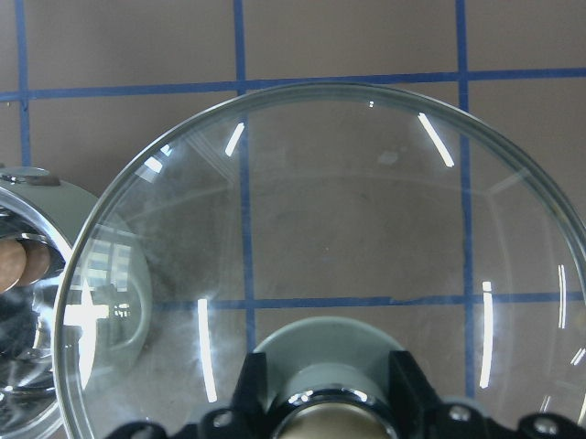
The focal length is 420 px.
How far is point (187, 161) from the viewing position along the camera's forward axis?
0.604 feet

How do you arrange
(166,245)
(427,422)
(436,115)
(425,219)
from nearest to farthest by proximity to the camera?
1. (427,422)
2. (436,115)
3. (166,245)
4. (425,219)

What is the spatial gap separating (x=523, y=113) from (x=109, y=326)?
0.442 m

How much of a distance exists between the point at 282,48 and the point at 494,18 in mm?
226

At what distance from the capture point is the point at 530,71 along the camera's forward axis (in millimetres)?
444

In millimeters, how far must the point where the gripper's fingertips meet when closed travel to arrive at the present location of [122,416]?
93

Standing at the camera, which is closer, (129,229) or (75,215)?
(129,229)

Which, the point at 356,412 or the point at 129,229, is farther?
the point at 129,229

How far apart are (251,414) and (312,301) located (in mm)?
320

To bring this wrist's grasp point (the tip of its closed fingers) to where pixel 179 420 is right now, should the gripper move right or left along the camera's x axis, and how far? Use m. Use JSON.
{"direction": "left", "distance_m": 0.068}

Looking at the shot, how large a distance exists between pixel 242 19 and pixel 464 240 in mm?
327

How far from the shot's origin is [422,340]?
1.433ft

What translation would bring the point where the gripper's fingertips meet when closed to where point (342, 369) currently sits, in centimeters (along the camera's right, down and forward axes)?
(0.4, -0.8, -1.6)

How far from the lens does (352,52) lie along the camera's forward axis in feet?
1.478

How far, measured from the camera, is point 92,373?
0.175 m

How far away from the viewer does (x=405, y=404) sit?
136 millimetres

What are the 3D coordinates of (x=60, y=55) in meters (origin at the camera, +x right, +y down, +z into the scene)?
(-0.260, -0.177, 0.461)

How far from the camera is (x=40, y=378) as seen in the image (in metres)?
0.415

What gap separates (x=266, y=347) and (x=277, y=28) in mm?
395

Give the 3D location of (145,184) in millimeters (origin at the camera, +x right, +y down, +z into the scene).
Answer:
(-66, -14, 182)

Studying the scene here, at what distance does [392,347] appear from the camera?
0.152 meters

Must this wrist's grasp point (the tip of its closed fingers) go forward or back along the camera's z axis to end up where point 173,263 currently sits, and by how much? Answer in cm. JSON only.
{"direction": "forward", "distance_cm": 4.8}

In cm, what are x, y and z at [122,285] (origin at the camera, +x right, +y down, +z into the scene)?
(-7.9, 3.1, 18.8)

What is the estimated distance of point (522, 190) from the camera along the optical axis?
0.173 meters

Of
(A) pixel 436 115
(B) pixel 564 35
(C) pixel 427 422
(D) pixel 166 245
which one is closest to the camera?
(C) pixel 427 422

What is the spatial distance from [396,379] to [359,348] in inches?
0.64

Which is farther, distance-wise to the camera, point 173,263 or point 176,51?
point 176,51
